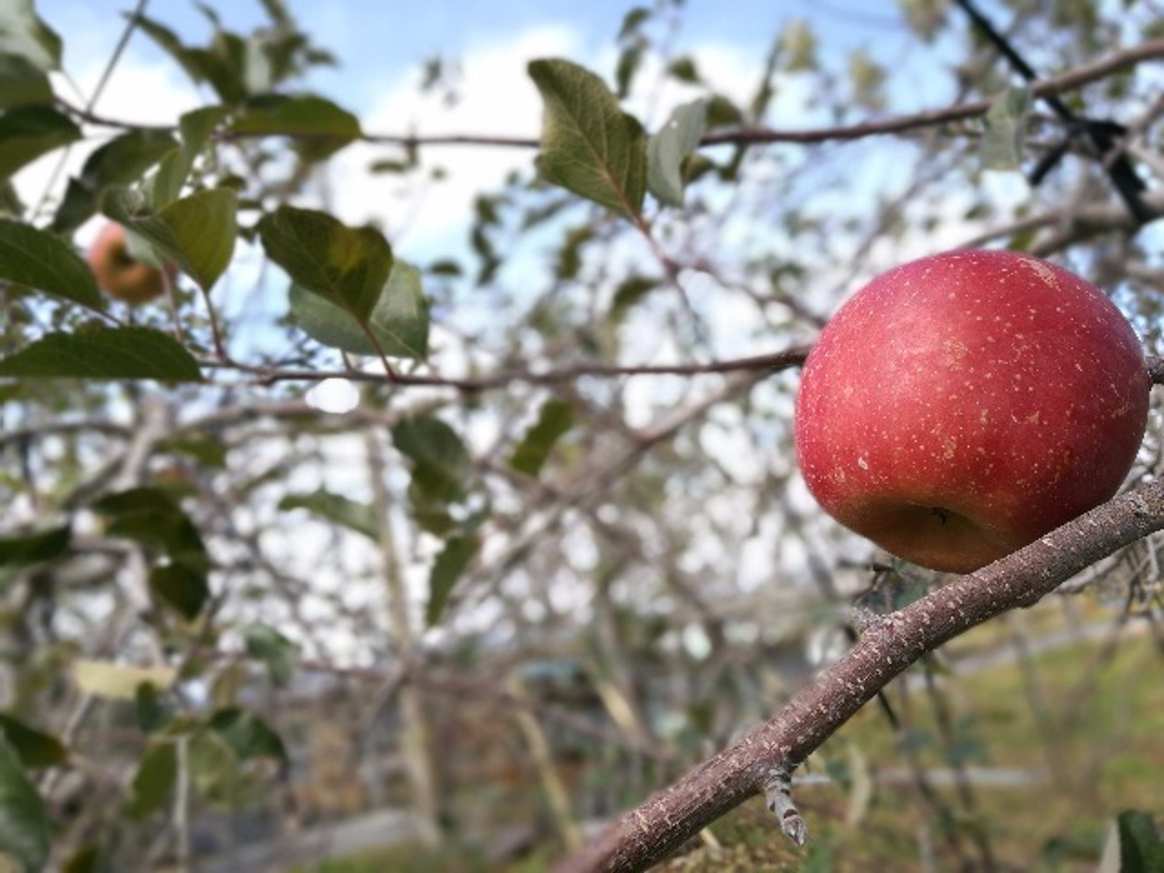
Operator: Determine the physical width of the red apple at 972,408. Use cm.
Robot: 8.3
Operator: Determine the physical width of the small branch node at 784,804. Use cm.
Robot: 0.6
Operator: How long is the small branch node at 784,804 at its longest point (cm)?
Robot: 1.8
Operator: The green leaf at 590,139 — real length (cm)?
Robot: 6.2
